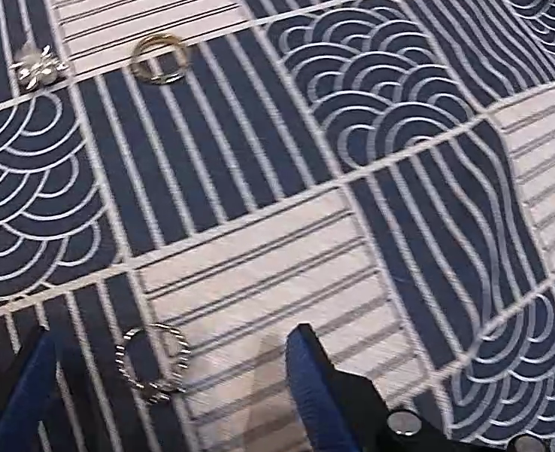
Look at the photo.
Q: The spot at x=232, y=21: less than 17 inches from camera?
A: Yes
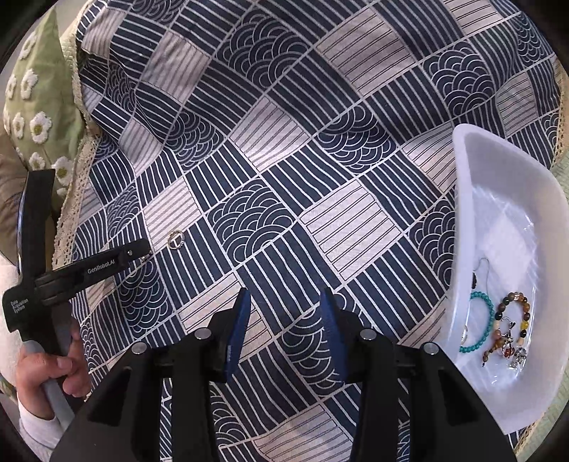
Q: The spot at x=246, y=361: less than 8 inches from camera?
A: Yes
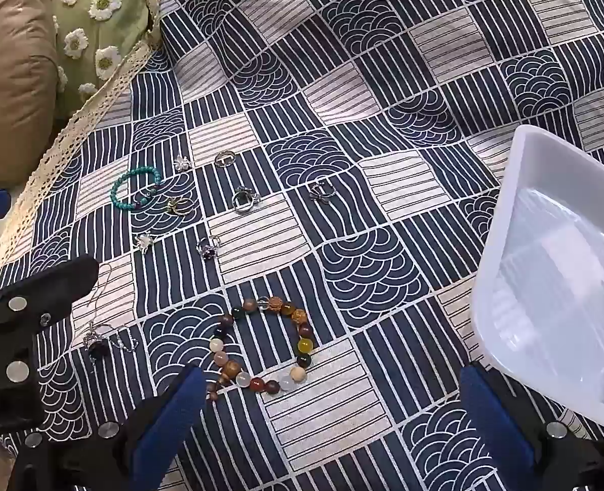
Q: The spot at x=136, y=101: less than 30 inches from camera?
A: Yes
